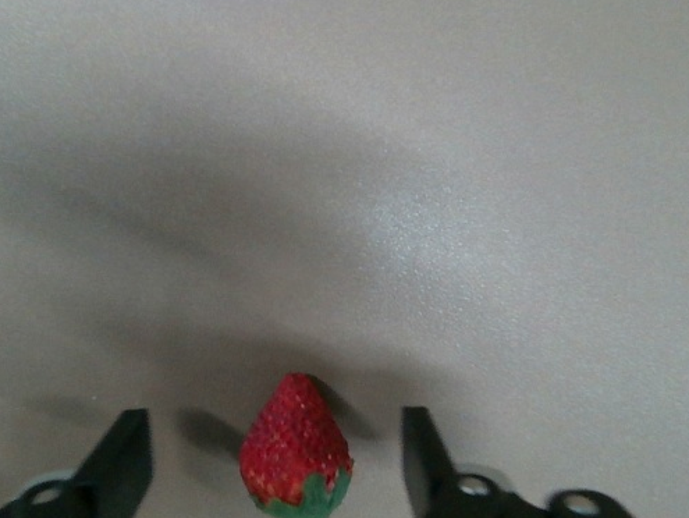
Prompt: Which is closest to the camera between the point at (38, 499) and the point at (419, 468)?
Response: point at (38, 499)

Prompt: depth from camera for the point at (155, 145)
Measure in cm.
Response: 15

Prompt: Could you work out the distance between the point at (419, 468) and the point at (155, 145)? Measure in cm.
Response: 11

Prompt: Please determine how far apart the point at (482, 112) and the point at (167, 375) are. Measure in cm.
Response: 12

